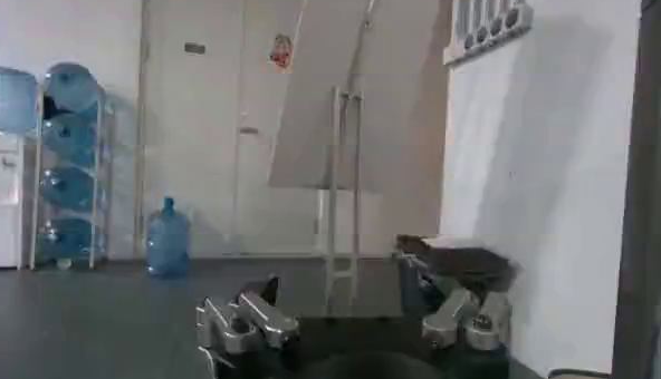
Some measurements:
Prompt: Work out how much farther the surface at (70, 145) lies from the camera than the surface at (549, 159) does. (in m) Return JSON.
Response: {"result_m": 1.05}

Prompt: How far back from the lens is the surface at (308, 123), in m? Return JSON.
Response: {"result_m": 1.22}

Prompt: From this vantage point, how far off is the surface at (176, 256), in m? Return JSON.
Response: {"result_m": 2.21}

